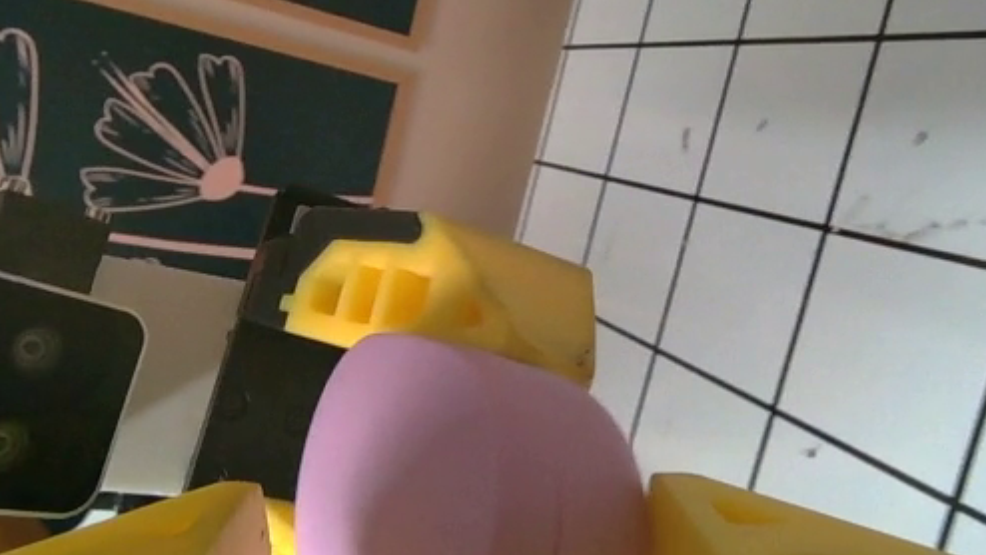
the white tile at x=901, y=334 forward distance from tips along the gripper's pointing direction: 23 cm
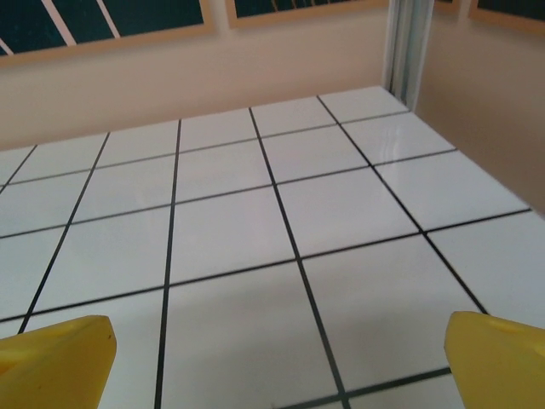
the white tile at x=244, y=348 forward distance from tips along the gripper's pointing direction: 8 cm
